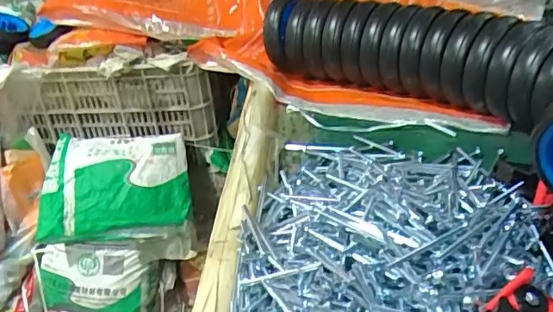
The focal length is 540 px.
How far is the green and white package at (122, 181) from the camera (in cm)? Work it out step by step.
Edge pixels: (39, 195), (191, 194)
Actual size ≈ 37.6 cm
Size in the image = √((191 − 39)² + (195 − 194)²) = 152 px
Depth = focal length × actual size ÷ size in the image = 540 × 37.6 ÷ 152 = 133.6 cm
